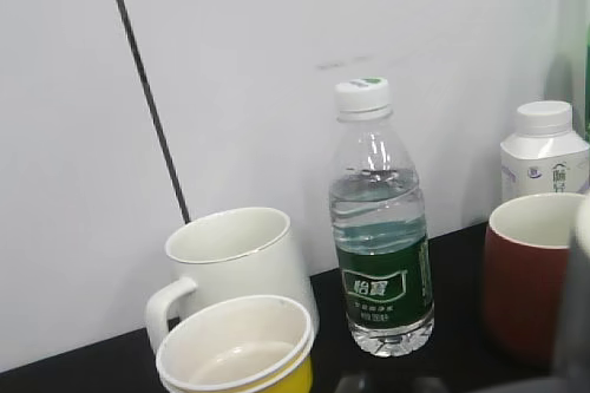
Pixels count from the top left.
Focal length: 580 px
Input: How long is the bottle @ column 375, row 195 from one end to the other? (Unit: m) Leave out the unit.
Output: 0.168
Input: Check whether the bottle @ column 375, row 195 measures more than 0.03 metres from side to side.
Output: yes
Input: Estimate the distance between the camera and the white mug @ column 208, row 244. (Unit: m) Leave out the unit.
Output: 0.393
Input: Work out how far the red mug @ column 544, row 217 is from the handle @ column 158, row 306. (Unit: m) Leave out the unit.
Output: 0.240
